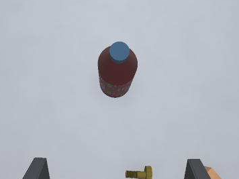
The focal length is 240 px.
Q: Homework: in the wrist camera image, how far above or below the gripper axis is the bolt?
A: Down by 26.1 centimeters.
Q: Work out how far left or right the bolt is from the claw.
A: Right by 5.2 centimeters.
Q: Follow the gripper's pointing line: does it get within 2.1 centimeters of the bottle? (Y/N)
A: N.
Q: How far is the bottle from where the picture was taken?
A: 38.2 centimeters.
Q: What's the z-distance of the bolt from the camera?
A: 48.2 centimeters.
